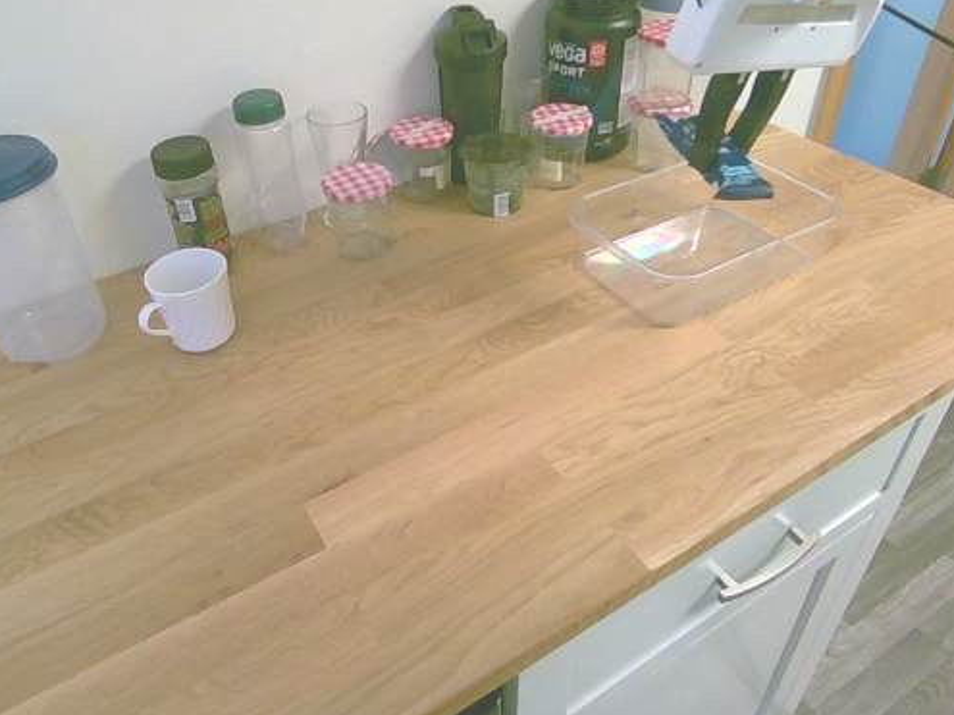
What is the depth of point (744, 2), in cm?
55.1
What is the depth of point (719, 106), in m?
0.63
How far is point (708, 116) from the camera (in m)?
0.65
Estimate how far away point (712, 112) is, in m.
0.64
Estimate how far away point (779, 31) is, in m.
0.59
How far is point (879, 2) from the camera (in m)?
0.61
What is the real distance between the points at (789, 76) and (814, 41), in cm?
3.3
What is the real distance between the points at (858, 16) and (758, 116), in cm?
10.5
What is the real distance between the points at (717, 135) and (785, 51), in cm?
8.1
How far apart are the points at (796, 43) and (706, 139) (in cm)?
9.9
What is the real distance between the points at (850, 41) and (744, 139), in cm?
11.1
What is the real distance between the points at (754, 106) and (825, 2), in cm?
9.4
